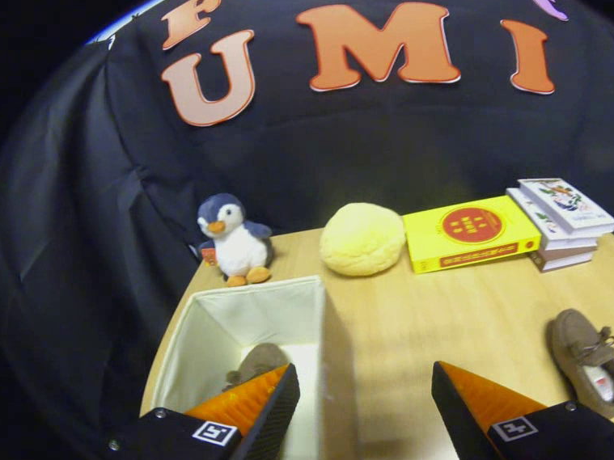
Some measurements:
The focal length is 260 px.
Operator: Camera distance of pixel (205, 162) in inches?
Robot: 32.2
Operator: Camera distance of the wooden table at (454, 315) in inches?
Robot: 14.4
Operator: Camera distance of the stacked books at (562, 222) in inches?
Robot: 14.1
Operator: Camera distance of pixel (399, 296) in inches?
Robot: 17.4
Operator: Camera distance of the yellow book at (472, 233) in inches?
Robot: 17.9
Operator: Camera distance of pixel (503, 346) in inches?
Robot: 11.0
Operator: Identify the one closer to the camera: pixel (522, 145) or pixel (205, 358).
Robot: pixel (205, 358)
